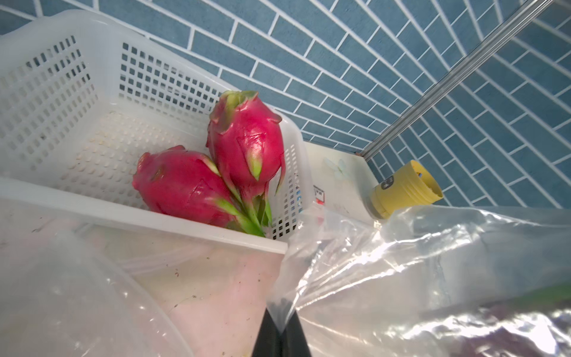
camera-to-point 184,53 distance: 35.6 cm
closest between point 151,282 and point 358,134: point 151,282
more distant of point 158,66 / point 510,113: point 510,113
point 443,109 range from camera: 62.0 cm
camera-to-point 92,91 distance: 28.2 cm
